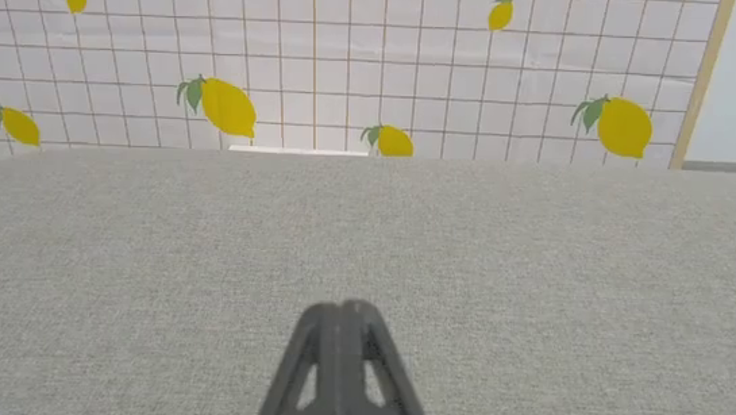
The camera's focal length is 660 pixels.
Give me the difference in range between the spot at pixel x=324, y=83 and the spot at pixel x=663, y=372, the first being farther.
70.3 cm
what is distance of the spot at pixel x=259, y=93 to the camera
100.1 cm
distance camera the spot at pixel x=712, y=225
41.2 cm
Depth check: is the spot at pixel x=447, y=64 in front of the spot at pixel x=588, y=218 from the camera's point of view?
no
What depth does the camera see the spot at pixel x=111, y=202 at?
41.9 cm
